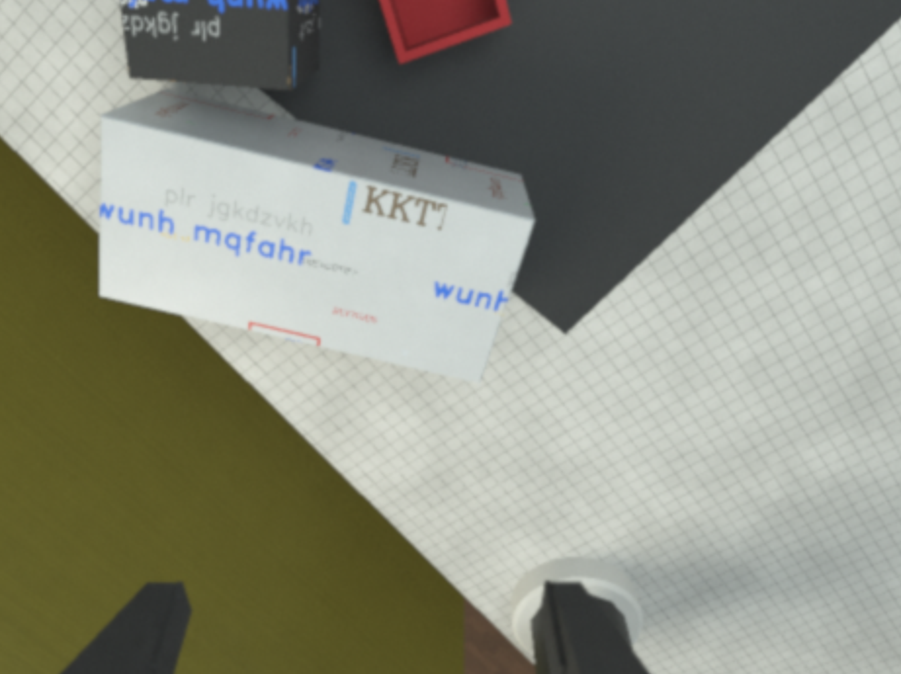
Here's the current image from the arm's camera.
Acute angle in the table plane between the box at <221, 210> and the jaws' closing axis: 14 deg
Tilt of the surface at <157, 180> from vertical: 90 deg
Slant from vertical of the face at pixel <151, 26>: 90 deg
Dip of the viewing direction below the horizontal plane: 63 deg
